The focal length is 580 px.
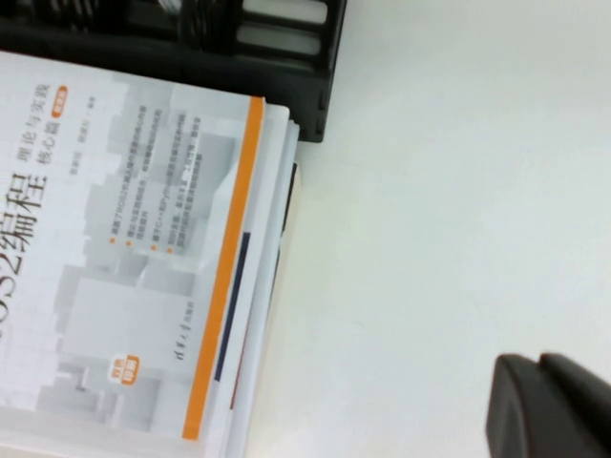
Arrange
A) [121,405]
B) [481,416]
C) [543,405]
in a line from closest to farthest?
[543,405] < [121,405] < [481,416]

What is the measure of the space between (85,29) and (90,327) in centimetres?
20.9

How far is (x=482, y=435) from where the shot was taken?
371 mm

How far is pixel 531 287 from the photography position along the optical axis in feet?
1.28

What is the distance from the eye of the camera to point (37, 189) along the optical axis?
31.5cm

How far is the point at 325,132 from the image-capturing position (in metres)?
0.41

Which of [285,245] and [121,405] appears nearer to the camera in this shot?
[121,405]

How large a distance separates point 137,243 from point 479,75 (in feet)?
0.89

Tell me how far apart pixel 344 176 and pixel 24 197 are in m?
0.20

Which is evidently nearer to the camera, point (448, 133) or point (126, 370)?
point (126, 370)

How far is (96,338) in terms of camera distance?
0.991 feet

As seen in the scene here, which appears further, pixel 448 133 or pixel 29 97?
pixel 448 133

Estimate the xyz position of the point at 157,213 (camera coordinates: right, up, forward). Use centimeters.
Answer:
(-8.0, 1.6, 31.8)

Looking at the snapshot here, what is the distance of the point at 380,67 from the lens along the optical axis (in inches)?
16.72

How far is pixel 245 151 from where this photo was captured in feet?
1.07

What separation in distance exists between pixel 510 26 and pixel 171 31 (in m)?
0.25

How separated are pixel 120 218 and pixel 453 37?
0.28 m

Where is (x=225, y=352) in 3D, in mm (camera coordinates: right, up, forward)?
(-43, -61, 319)

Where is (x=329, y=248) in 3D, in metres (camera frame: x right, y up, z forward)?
(0.018, -0.005, 0.396)

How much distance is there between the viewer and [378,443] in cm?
37.0

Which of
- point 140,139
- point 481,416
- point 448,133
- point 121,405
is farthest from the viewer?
point 448,133

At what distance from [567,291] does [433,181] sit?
0.377ft

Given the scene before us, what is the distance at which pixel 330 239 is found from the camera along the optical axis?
397mm
